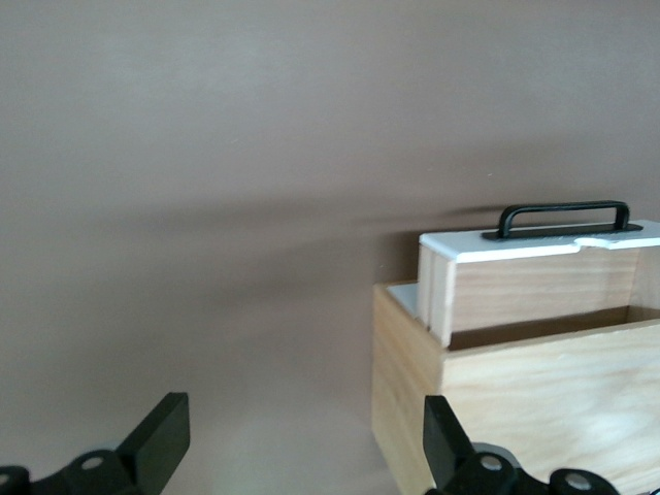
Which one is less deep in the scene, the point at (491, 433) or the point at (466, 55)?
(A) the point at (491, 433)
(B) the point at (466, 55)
A
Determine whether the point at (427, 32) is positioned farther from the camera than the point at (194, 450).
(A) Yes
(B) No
B
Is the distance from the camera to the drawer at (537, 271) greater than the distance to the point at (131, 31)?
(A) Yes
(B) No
A
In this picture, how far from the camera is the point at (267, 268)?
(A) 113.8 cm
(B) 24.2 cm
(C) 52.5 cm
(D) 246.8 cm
C
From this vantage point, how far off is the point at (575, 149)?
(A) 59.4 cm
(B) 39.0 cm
A
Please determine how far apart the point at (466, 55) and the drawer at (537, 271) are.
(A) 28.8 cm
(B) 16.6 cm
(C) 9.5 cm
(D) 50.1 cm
A
